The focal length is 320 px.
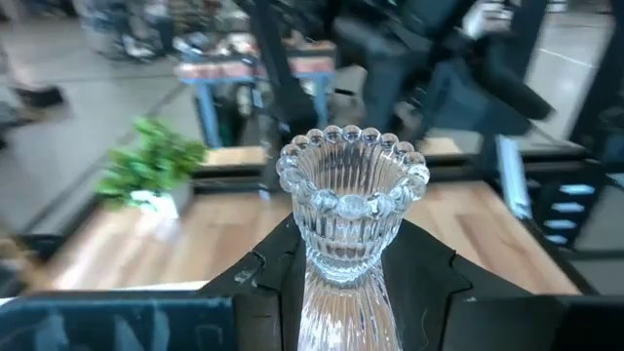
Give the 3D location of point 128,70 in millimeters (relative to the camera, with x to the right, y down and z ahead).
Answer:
(-2846, -1645, 4786)

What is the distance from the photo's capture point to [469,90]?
0.801 ft

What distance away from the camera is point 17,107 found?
10.921 feet

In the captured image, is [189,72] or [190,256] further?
[189,72]

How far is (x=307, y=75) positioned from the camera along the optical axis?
4.936ft

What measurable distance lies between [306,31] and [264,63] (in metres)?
0.150

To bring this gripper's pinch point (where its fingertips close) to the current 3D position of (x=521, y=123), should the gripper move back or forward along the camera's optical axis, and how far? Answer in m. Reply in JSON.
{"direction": "forward", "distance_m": 0.133}

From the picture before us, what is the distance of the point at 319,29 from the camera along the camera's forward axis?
0.366 metres

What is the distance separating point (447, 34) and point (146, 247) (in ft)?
1.625

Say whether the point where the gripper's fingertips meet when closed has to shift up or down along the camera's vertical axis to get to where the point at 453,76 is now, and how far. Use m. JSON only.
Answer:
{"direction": "up", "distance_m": 0.099}

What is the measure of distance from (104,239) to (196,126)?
2.632 metres

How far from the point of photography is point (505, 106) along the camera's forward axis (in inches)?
9.44

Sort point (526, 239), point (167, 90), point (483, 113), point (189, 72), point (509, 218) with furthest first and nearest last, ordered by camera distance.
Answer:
1. point (167, 90)
2. point (189, 72)
3. point (509, 218)
4. point (526, 239)
5. point (483, 113)

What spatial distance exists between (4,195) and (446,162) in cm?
289.0

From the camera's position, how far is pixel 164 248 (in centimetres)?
48.8

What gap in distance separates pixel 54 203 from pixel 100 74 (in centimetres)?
345.7

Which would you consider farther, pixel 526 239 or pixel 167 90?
pixel 167 90

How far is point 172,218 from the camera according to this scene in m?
0.548

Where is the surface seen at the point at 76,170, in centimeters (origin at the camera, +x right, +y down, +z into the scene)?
(-185.4, -6.3, 243.7)

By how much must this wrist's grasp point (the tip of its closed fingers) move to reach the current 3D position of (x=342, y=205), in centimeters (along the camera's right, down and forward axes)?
(-0.3, -1.3, -3.5)

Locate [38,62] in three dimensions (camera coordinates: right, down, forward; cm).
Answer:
(-413.7, -173.0, 468.7)

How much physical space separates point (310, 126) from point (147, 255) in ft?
1.063

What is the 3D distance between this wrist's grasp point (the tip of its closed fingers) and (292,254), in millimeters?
38

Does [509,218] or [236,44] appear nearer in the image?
[509,218]

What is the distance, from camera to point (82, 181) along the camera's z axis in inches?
91.55

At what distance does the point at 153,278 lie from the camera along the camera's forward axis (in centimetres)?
43.9

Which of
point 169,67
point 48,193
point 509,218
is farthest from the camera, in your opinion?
point 169,67
